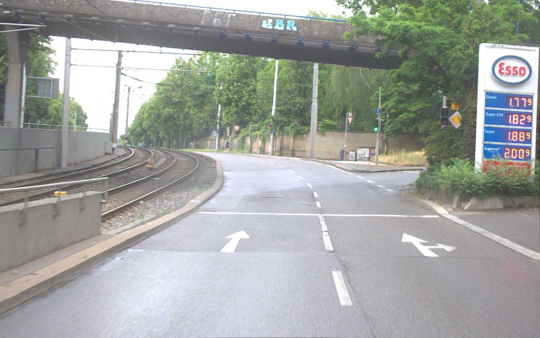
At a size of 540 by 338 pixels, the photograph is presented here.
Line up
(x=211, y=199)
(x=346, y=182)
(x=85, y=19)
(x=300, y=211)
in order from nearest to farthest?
(x=300, y=211) → (x=211, y=199) → (x=85, y=19) → (x=346, y=182)

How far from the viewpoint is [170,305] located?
974cm

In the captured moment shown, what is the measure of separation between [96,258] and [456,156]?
20009 mm

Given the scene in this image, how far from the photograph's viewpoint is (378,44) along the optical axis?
120 ft

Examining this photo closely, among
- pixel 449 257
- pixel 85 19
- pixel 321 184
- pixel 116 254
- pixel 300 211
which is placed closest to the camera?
pixel 116 254

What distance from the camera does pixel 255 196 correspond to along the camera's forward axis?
32.1 metres

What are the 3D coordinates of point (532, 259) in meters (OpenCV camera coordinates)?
(4.20, 1.48, 15.28)

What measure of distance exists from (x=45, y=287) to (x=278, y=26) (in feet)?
90.8

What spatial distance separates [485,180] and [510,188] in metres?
0.87

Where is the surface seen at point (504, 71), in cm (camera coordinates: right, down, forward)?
(690, -272, 2816)

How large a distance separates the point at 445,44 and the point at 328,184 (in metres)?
11.8

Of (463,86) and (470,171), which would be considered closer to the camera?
(470,171)

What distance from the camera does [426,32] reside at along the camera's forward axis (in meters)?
29.4

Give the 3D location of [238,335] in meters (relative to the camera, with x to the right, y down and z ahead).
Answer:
(-0.26, 1.44, 8.22)

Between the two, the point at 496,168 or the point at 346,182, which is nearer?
the point at 496,168

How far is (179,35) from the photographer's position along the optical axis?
1506 inches

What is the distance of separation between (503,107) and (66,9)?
1790 cm

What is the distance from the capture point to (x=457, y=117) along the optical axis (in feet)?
97.7

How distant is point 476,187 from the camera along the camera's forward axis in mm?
26233

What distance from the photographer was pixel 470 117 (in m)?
29.8

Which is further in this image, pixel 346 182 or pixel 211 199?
pixel 346 182

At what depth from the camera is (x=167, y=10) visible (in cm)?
3728

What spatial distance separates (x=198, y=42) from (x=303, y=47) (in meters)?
4.58
